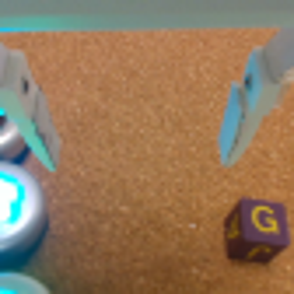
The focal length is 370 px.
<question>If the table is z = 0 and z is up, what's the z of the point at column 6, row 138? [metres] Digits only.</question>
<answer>0.037</answer>
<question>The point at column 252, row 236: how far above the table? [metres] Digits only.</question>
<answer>0.033</answer>
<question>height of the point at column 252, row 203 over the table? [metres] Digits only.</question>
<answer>0.034</answer>
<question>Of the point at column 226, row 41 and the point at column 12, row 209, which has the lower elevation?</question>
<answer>point at column 226, row 41</answer>
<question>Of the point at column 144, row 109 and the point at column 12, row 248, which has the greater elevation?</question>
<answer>point at column 12, row 248</answer>
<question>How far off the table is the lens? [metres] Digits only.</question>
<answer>0.258</answer>
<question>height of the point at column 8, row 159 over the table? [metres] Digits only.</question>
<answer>0.022</answer>
